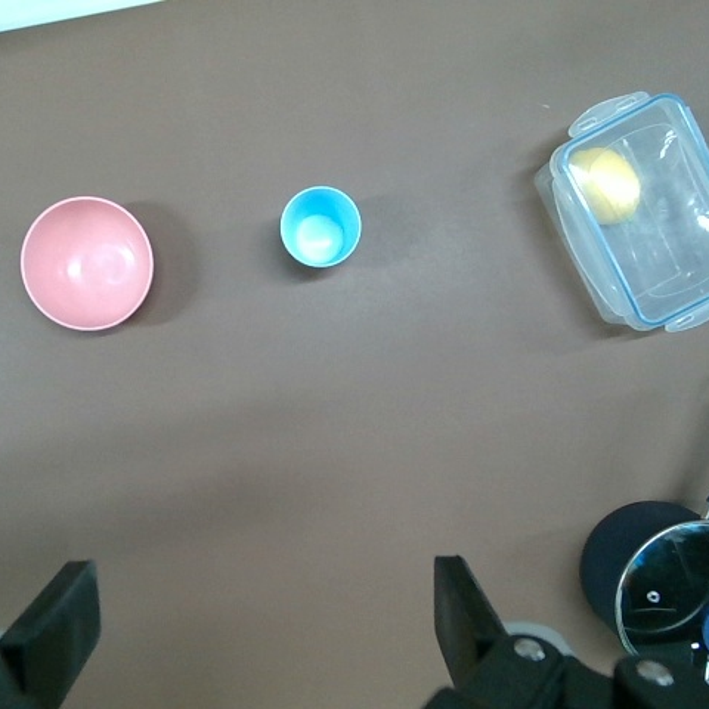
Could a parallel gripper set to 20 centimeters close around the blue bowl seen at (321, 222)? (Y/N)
Y.
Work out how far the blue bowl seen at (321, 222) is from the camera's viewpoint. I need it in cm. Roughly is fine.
61
